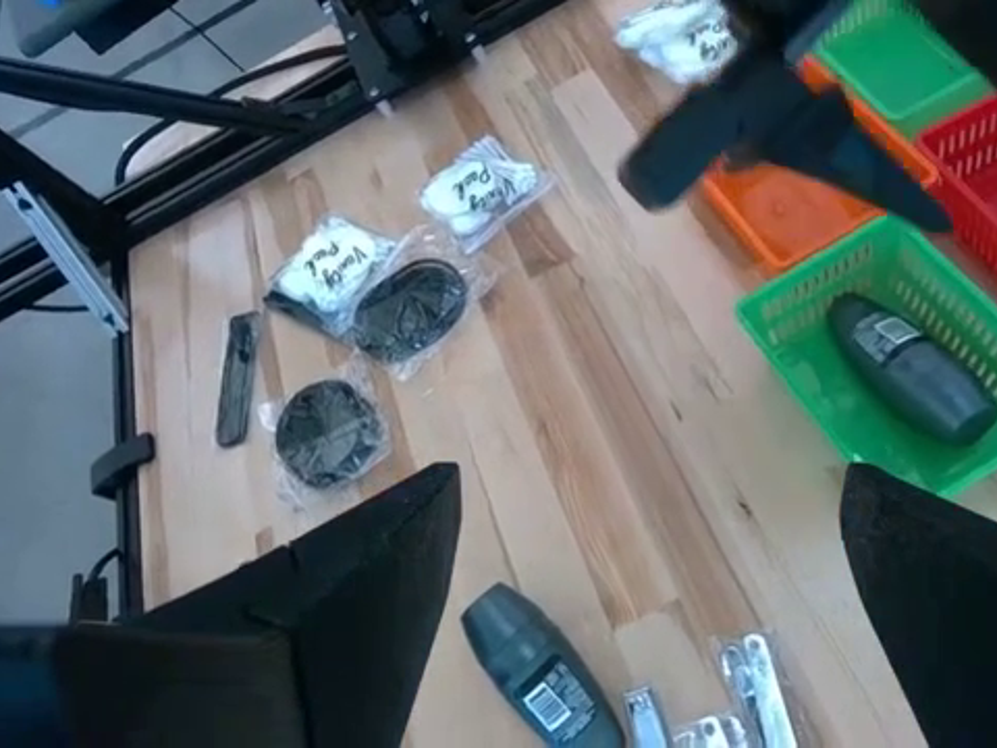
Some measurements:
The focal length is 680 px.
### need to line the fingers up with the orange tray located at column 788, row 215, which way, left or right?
Right

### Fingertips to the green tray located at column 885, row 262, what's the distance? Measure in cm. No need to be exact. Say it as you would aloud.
Thirty-six centimetres

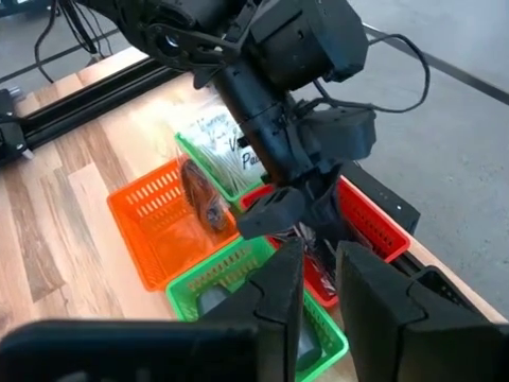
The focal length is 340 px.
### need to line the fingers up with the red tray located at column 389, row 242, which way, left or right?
Right

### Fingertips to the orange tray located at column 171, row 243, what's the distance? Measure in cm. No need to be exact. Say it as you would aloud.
Thirty-six centimetres

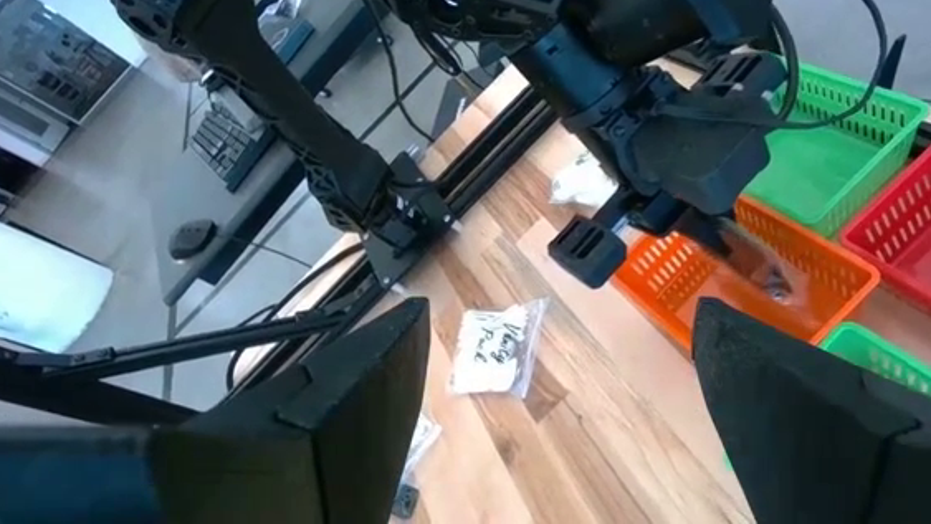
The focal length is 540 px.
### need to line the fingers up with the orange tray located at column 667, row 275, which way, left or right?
Right

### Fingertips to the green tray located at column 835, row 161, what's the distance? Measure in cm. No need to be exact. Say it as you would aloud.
Forty-one centimetres

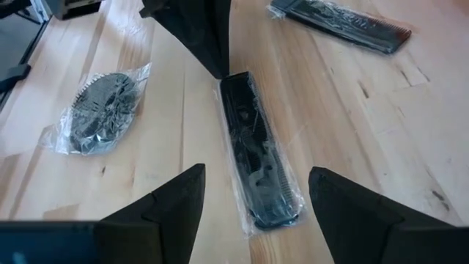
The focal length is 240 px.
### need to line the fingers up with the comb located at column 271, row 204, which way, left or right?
Right

